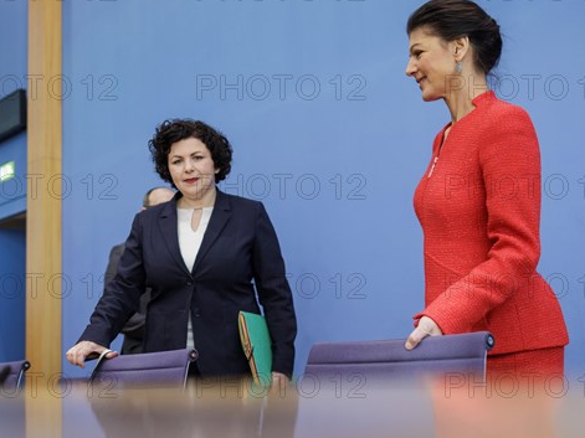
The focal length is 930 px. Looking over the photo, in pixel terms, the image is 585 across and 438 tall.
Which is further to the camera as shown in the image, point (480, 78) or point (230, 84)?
point (230, 84)

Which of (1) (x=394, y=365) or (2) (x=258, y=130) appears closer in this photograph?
(1) (x=394, y=365)

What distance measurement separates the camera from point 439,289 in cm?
170

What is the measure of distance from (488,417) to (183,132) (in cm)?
253

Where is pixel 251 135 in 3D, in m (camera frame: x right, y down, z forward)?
(-0.20, -0.40, 4.47)

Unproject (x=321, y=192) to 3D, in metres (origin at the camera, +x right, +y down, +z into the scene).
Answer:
(0.13, -0.11, 4.09)

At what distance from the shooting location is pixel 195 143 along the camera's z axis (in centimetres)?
293

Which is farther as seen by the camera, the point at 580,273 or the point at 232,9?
the point at 232,9

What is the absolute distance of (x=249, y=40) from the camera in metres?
4.56

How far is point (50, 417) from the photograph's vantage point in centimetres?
65

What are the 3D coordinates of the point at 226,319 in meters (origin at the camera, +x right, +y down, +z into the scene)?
(-0.19, 0.29, 2.65)

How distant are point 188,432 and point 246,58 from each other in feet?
13.7

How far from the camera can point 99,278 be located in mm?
5548

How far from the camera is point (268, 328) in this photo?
8.87ft

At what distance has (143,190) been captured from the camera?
5.13 meters

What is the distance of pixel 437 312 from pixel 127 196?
390 centimetres

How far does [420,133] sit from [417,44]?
1834mm

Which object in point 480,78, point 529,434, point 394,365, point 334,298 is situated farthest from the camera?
point 334,298

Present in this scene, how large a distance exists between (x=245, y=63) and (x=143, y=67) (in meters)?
0.94

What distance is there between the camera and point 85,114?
5722 millimetres

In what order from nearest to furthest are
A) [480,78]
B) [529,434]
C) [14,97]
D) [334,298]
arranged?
[529,434] < [480,78] < [334,298] < [14,97]

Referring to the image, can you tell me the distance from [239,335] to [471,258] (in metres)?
1.11

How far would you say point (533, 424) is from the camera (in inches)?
17.5
